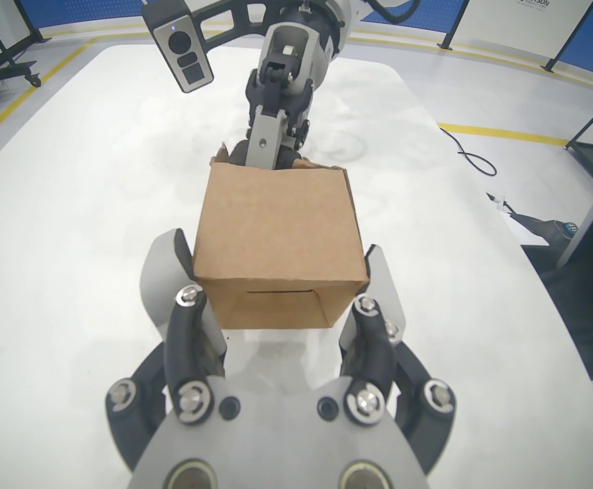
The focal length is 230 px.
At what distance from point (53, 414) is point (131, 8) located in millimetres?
3443

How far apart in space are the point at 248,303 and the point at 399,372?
0.235 feet

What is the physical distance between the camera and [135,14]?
6.690 feet

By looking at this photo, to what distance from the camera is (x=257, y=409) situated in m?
0.056

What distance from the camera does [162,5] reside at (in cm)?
15.1

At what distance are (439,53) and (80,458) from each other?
353.4cm

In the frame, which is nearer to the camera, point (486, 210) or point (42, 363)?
point (42, 363)

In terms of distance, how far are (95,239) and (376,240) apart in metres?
0.251

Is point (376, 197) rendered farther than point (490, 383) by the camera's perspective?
Yes

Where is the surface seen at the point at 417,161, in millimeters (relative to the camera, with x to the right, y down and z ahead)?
(157, -108, 303)

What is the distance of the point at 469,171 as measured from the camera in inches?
12.06

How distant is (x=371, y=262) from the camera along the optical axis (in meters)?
0.106

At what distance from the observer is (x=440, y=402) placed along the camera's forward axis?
6.8 cm

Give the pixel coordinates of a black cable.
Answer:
(474, 160)

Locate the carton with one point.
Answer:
(277,229)

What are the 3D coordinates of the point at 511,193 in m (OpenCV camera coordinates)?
(1.163, -0.277, 1.243)

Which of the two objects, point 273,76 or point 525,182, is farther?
point 525,182

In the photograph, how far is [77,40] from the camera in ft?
6.587

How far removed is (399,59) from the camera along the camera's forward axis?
7.058ft
